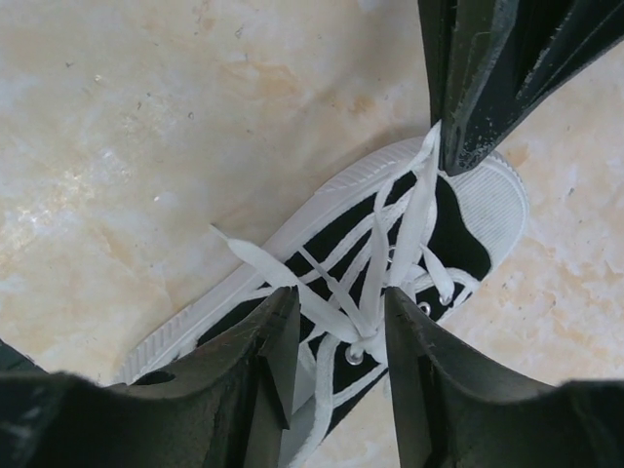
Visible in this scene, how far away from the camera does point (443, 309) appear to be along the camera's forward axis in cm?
20.9

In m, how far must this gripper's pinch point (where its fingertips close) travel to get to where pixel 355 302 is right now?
0.03

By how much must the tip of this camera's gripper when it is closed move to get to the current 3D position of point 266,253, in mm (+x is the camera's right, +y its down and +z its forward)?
(-30, -13, 44)

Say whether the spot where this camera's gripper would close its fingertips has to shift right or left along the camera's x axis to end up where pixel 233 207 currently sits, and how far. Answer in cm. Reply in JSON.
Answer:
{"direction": "left", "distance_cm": 5.0}

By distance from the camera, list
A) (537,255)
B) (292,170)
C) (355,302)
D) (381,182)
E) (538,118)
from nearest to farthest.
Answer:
1. (355,302)
2. (381,182)
3. (292,170)
4. (538,118)
5. (537,255)

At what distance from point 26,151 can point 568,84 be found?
0.31m

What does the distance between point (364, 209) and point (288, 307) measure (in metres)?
0.09

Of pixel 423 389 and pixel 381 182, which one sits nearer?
pixel 423 389

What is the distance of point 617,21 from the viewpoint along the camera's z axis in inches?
4.67

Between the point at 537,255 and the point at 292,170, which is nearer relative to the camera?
the point at 292,170

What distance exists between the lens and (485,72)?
11.2cm

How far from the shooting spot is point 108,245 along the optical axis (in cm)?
21.1

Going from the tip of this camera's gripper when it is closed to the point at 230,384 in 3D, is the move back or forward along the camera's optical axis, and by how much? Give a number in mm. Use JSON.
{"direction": "back", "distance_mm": 78}

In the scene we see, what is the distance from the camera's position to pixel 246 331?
3.96 inches

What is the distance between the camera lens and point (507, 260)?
280mm

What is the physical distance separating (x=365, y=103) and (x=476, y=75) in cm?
12.1

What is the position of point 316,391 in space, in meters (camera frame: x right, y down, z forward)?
(0.002, 0.065, 0.175)

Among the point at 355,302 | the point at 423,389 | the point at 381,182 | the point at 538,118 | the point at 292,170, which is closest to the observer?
the point at 423,389

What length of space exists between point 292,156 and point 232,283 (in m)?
0.07

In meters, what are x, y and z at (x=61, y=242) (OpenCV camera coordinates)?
(-0.115, 0.004, 0.205)

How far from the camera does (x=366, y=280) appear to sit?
0.595 ft

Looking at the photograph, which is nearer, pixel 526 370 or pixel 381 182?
pixel 381 182

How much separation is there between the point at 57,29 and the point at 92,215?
0.265 ft

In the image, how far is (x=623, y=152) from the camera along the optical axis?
29.1 centimetres

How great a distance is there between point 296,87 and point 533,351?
0.836 ft

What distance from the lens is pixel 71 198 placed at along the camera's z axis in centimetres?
20.3

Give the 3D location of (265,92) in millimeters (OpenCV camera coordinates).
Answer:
(-23, -72, 216)
